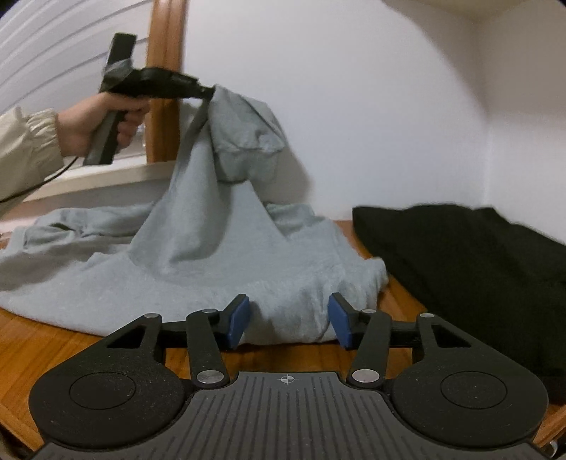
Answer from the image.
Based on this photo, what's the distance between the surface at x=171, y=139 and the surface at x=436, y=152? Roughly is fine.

49 cm

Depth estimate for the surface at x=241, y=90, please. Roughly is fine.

40 cm

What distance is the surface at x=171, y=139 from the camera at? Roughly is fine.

41 cm

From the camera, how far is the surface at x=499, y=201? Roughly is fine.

39 cm

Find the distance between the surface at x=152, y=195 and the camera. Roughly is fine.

44 cm

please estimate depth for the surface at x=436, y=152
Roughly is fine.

43 cm

